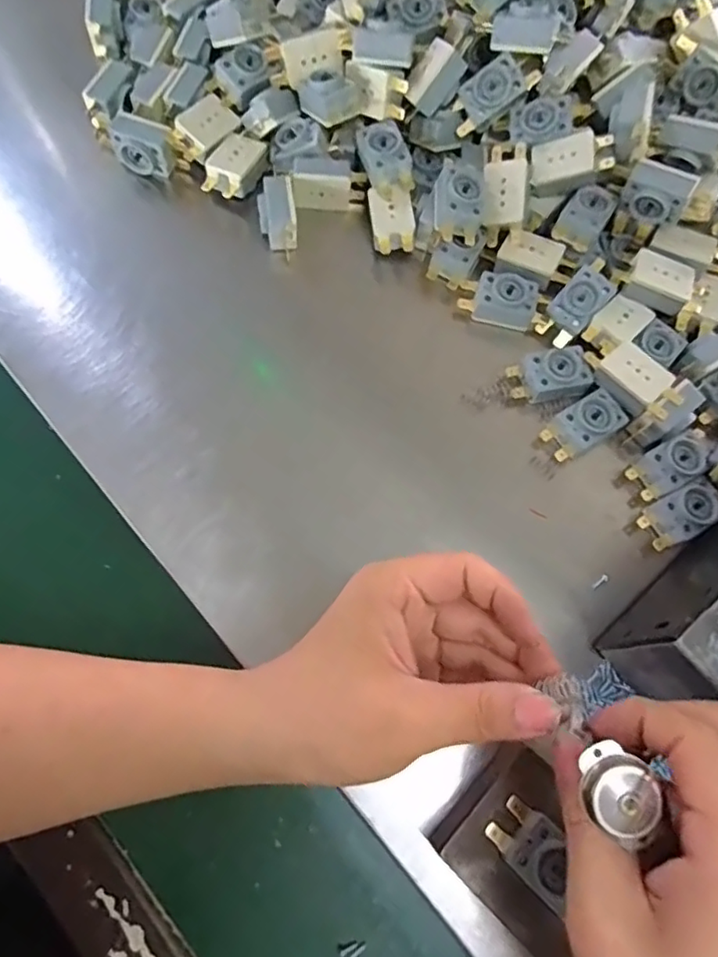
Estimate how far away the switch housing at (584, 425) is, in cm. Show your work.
Opposite edges: (553, 457), (623, 410)
True span ~ 5.1 cm
Apparent span = sqrt((623 - 553)**2 + (457 - 410)**2) = 84 px
Focal length ~ 610 px
Depth = focal length * true span / apparent span = 610 * 5.1 / 84 = 37.0 cm
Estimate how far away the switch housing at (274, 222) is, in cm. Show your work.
Opposite edges: (277, 175), (287, 259)
True span ~ 5.4 cm
Apparent span = sqrt((287 - 277)**2 + (259 - 175)**2) = 85 px
Depth = focal length * true span / apparent span = 610 * 5.4 / 85 = 38.8 cm
